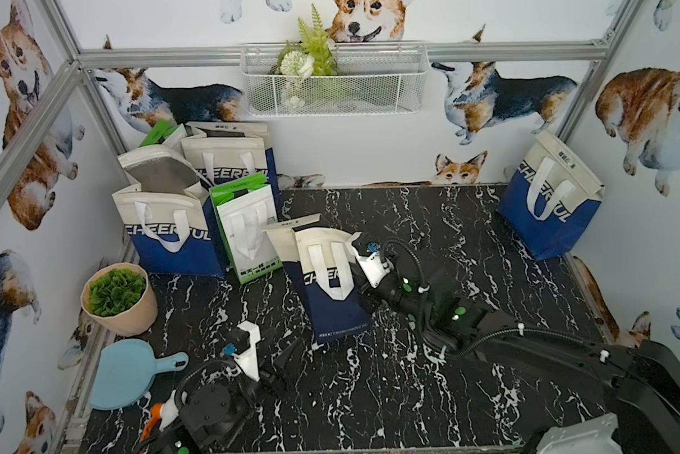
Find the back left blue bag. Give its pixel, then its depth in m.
(170, 218), 0.886 m
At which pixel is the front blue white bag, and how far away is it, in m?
(220, 154), 0.991 m
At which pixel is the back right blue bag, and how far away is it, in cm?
(553, 198), 97.2 cm
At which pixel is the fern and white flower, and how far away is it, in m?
(313, 56), 0.836 m
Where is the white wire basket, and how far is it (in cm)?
(371, 78), 86.0 cm
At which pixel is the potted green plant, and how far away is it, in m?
(120, 298), 0.895 m
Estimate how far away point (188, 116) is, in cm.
108.2
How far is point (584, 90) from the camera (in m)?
1.023
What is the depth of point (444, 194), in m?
1.233
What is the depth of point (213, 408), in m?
0.585
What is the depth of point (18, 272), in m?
0.751
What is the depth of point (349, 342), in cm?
93.8
